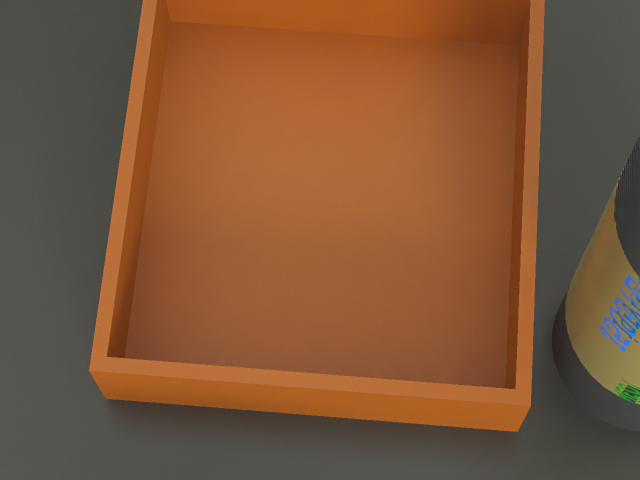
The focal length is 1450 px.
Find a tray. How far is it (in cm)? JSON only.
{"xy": [328, 210], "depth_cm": 64.5}
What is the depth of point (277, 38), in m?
0.68
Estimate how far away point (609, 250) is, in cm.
49.6
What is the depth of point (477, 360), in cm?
62.0
